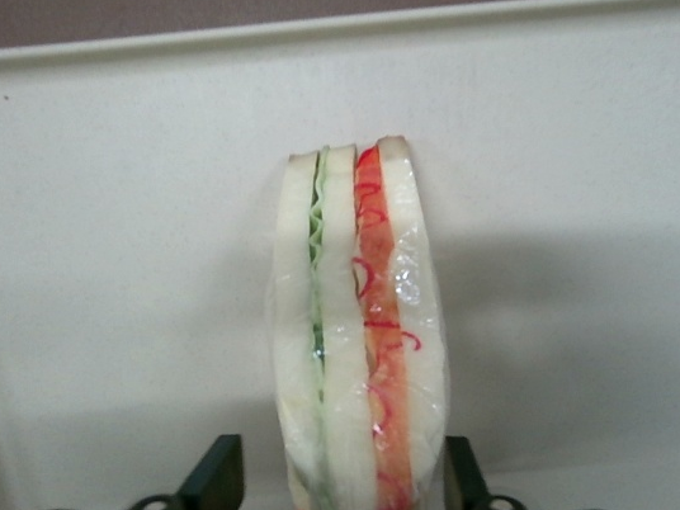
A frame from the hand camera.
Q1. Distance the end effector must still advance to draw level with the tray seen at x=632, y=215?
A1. 4.9 centimetres.

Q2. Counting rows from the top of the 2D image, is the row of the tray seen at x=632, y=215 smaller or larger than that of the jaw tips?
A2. Smaller.

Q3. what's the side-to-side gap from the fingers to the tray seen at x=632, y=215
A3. 11.4 centimetres right.

